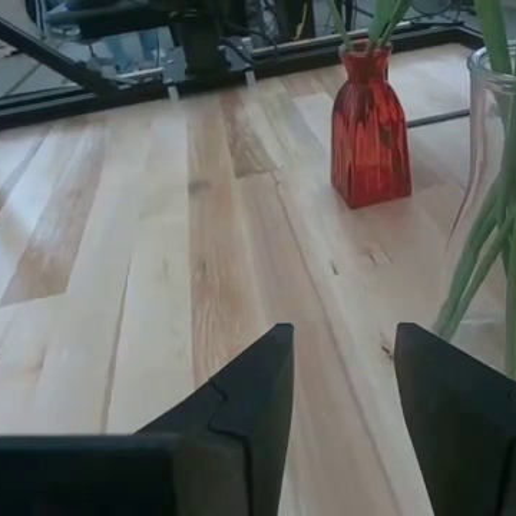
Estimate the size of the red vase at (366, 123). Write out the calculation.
Real span ≈ 11.1 cm
Opposite edges: (359, 45), (373, 202)
Span in pixels = sqrt((373 - 359)^2 + (202 - 45)^2) = 158 px
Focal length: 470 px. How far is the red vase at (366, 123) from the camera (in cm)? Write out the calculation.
Distance = focal length * real span / span in pixels = 470 * 11.1 / 158 = 33.0 cm
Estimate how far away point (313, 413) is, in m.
0.222
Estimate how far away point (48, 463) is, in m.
0.036
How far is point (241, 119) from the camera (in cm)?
54.1
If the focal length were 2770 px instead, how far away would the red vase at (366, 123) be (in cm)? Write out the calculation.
Distance = focal length * real span / span in pixels = 2770 * 11.1 / 158 = 194.6 cm
